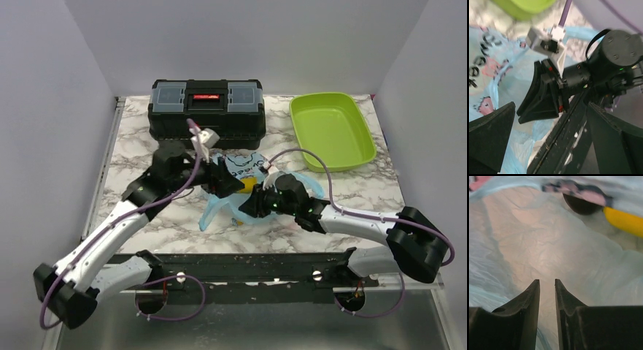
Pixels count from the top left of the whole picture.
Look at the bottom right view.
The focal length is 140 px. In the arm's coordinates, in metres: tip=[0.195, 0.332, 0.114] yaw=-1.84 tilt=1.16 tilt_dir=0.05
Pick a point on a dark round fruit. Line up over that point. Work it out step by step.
Dark round fruit: at (581, 205)
Where the gripper would land: (585, 284)
Error right in the image ≈ 0.008 m (measured parallel to the ground, though from here the point appears left of the landing spot)
Error up in the image ≈ 0.129 m
Image right, in the arm's axes = (cos(yaw), sin(yaw)) = (cos(-1.84), sin(-1.84)) = (-0.266, -0.964)
Image up, in the arm's axes = (-sin(yaw), cos(yaw)) = (0.964, -0.266)
Move = error right × image right + error up × image up = 0.008 × (-0.266, -0.964) + 0.129 × (0.964, -0.266) = (0.122, -0.042) m
Target = tip + move = (0.195, 0.332) + (0.122, -0.042) = (0.317, 0.290) m
Distance to move = √(0.122² + (-0.042)²) = 0.129 m
Lined up to begin with (within 0.02 m)? 0.129 ≥ 0.02, so no
